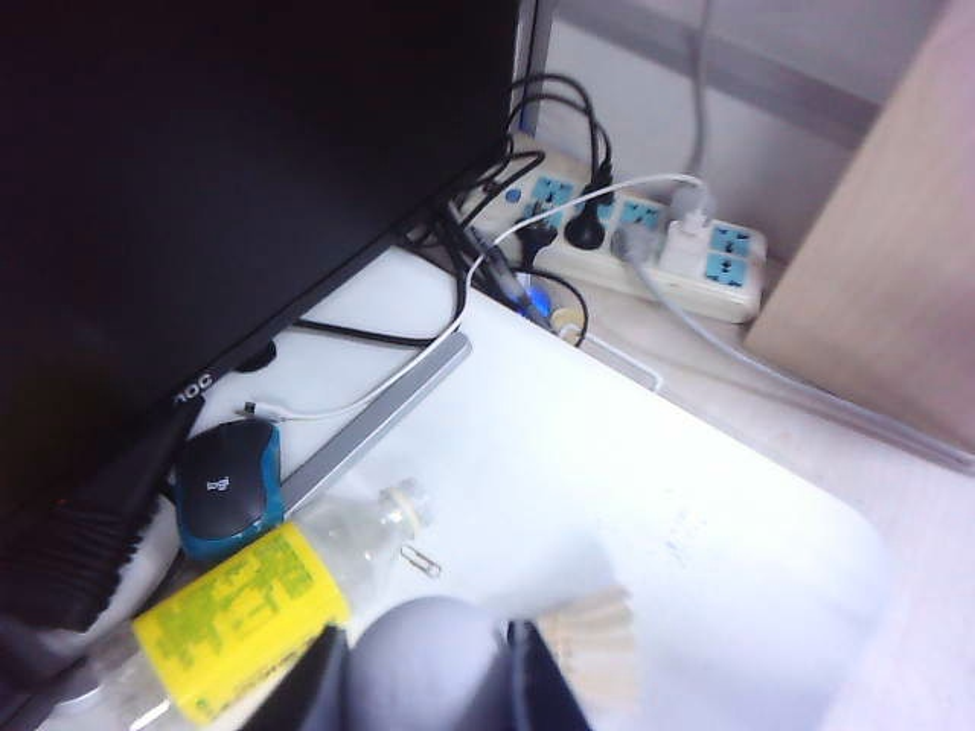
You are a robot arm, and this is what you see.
Q: Quick one: is the tag near <246, 620> under 130 millimetres wide?
(A) Yes
(B) No
A: A
